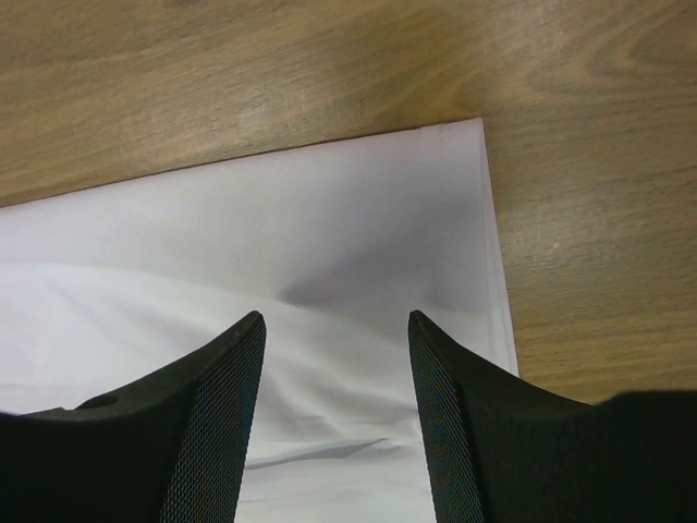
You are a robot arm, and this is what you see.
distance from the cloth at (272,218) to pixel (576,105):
10.9 cm
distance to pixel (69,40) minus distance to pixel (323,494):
-6.2 cm
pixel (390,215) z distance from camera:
15.4 cm
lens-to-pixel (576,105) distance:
13.0 cm
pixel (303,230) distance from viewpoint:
16.2 cm
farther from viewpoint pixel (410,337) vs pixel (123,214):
Pixel (123,214)
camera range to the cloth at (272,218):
16.2 cm
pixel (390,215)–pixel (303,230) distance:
3.4 cm
